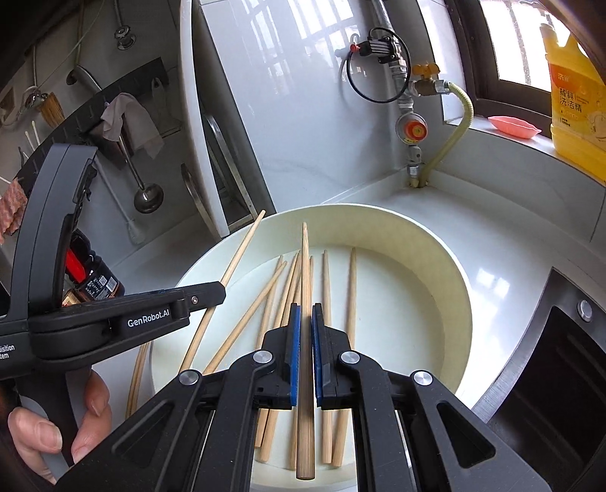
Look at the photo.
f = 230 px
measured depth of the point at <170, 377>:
6.7 inches
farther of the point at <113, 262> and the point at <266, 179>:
The point at <113, 262>
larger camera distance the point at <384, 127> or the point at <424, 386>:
The point at <384, 127>
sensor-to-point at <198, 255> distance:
17.5 inches
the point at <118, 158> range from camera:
13.6 inches
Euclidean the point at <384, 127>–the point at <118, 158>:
21.5 inches
